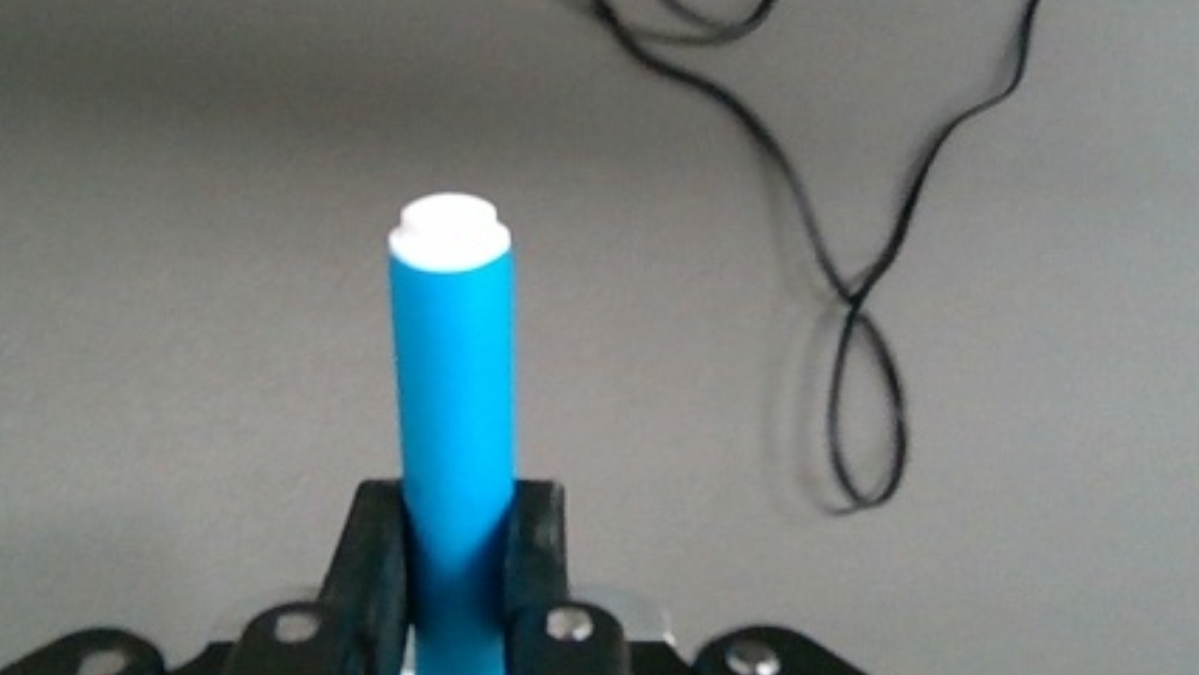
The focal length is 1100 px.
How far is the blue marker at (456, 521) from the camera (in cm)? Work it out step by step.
Real size ≈ 1.3 cm
Endpoints: (409, 523), (508, 519)
Size in pixels = sqrt((508 - 409)^2 + (523 - 519)^2) = 99 px
Distance from the camera = focal length * real size / size in pixels = 1100 * 1.3 / 99 = 14.4 cm
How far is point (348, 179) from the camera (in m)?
0.338
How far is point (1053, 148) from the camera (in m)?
0.486
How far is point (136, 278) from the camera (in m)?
0.303
